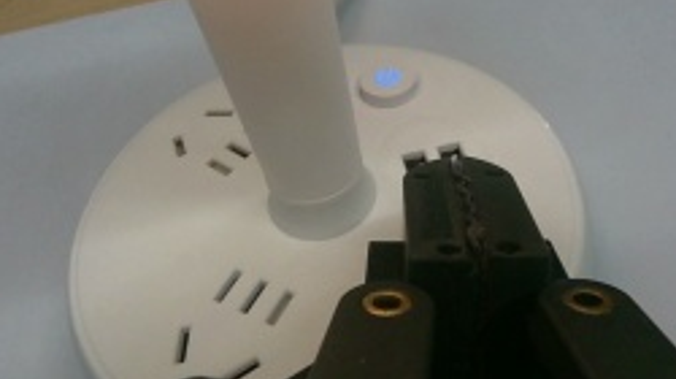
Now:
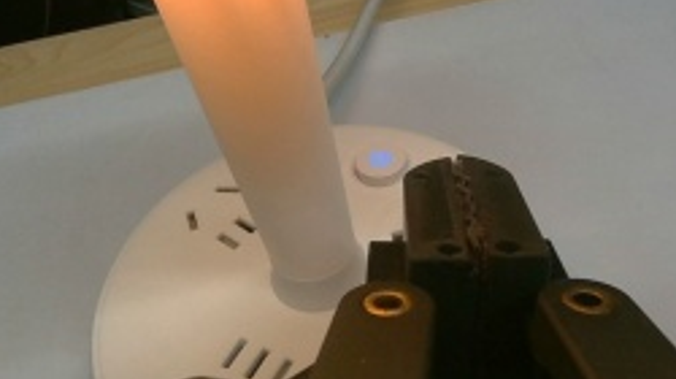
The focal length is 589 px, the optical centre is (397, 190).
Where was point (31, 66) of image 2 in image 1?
[8, 1]
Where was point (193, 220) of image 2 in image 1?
[180, 146]
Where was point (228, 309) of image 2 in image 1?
[220, 239]
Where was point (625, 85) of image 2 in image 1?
[650, 10]
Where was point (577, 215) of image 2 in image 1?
[601, 144]
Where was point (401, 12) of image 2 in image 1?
out of view
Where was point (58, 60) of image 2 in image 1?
out of view
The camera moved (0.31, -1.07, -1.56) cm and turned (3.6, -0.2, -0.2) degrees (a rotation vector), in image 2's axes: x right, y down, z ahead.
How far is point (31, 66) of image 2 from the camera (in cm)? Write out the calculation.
In image 1: (8, 1)
Lens distortion: small
Corrected for the turn = (8, 1) rotated by (-3.6, 0.2, 0.2) degrees = (18, 40)
Disparity in y = 40 − 66 = -26 px
Pixels from centre = 40 − 190 = -150 px
Depth = (focal length × move down − pixels from centre × move ahead) / disparity = (589 × (-1.07) − (-150) × (-1.56)) / (-26) = (-630.23 − 234) / (-26) = -864.23 / (-26) = 33.2 cm
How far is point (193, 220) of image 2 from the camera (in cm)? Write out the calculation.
In image 1: (180, 146)
Lens distortion: small
Corrected for the turn = (180, 146) rotated by (-3.6, 0.2, 0.2) degrees = (183, 182)
Disparity in y = 182 − 220 = -38 px
Pixels from centre = 182 − 190 = -8 px
Depth = (focal length × move down − pixels from centre × move ahead) / disparity = (589 × (-1.07) − (-8) × (-1.56)) / (-38) = (-630.23 − 12.48) / (-38) = -642.71 / (-38) = 16.9 cm
